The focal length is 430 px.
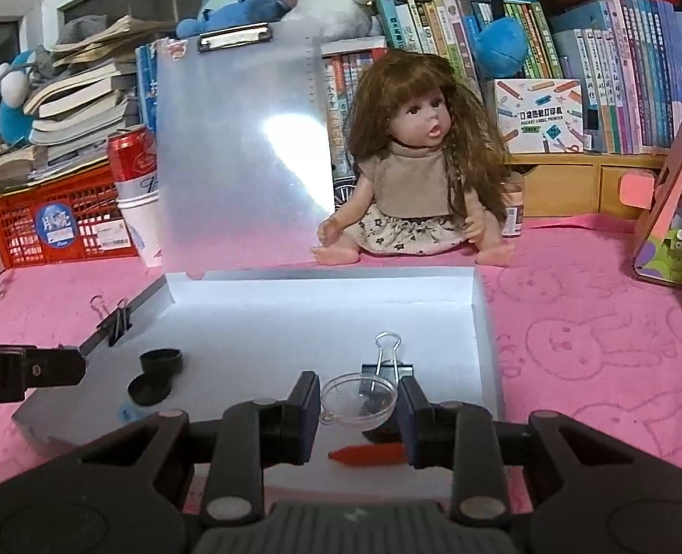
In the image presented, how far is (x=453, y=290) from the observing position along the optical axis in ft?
1.19

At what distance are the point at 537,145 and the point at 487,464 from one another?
0.53 m

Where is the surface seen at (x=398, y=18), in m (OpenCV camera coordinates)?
(0.073, -0.345, 0.501)

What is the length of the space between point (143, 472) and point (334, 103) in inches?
20.79

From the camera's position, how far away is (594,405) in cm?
23.5

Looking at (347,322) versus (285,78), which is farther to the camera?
(285,78)

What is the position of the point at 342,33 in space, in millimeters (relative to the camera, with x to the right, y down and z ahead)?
(-1, -321, 508)

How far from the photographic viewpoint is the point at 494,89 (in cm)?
48.7

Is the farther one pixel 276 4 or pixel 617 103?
pixel 276 4

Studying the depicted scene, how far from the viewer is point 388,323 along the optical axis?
347mm

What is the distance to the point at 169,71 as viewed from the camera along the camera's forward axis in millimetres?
508

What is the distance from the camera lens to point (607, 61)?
1.452 ft

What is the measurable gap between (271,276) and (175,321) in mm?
103

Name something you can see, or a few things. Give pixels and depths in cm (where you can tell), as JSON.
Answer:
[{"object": "clear round dish", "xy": [360, 400]}, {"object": "binder clip", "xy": [388, 360], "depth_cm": 30.0}]

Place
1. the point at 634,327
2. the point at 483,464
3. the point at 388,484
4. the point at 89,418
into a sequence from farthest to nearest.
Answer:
the point at 634,327 > the point at 89,418 > the point at 388,484 > the point at 483,464

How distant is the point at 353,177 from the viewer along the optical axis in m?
0.53

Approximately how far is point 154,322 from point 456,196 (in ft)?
1.10

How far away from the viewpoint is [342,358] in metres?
0.31
